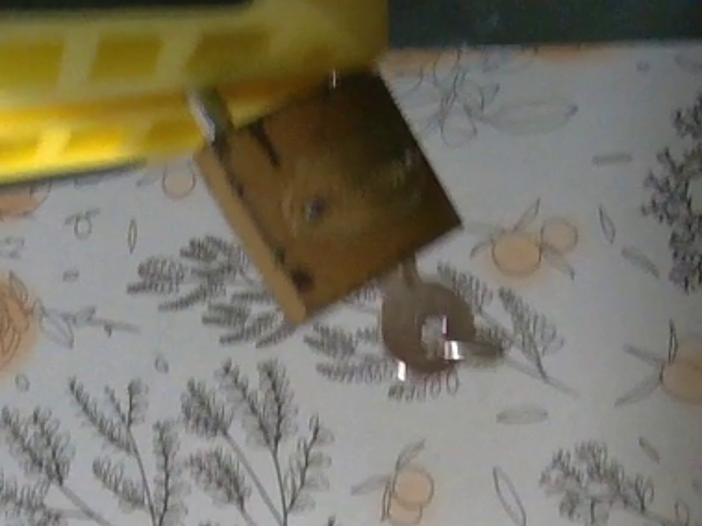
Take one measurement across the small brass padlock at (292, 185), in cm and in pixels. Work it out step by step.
Real span ≈ 2.8 cm
Endpoints: (228, 221), (406, 123)
Apparent span = √((406 - 228)² + (221 - 123)²) = 203 px
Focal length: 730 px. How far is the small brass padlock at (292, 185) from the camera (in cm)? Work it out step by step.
Distance = focal length × real span / apparent span = 730 × 2.8 / 203 = 10.1 cm
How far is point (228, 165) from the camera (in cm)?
8.7
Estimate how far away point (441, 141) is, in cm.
18.4
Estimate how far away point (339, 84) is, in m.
0.09
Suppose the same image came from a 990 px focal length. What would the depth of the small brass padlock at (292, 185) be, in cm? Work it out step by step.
Distance = focal length × real span / apparent span = 990 × 2.8 / 203 = 13.7 cm
